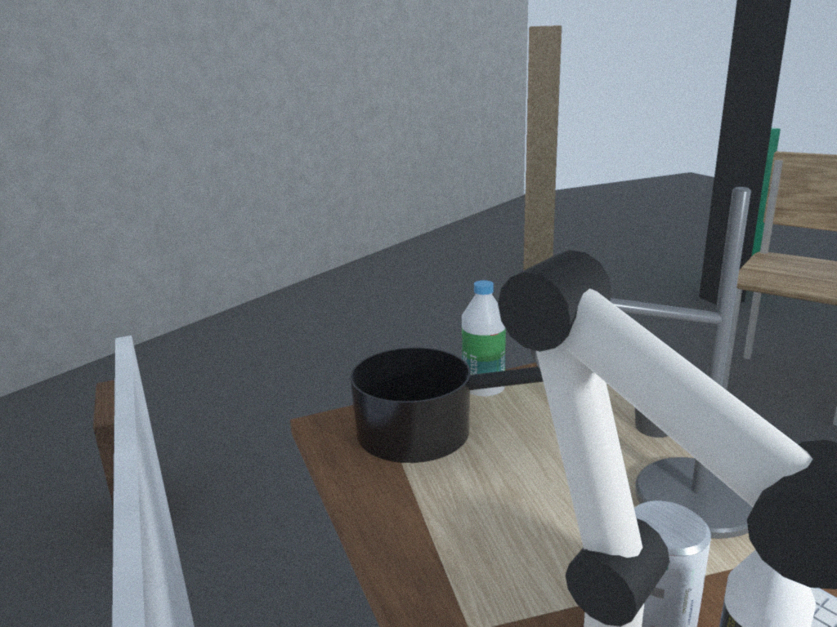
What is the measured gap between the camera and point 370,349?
9.976 ft

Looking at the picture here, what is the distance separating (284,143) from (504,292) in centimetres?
340.5

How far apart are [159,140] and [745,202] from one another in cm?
291.5

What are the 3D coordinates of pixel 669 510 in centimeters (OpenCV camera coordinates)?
(23.7, 18.6, 63.3)

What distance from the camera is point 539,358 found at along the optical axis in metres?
0.481

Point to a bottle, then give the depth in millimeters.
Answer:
(483, 335), 1033 millimeters

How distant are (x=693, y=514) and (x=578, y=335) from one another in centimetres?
29.4

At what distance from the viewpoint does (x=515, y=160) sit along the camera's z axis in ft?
18.595

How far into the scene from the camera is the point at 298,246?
3891mm

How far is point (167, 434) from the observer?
2.424m

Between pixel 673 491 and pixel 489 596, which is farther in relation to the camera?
pixel 673 491

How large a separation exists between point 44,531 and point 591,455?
1.985 meters

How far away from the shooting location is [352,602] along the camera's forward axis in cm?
166.2

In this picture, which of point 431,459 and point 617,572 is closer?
point 617,572

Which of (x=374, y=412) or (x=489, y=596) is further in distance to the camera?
(x=374, y=412)

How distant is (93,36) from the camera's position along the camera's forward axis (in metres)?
2.749

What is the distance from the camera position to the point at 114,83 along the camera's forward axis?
2.857 meters

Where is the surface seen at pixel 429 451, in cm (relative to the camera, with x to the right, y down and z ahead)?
(1.5, 18.6, 90.6)
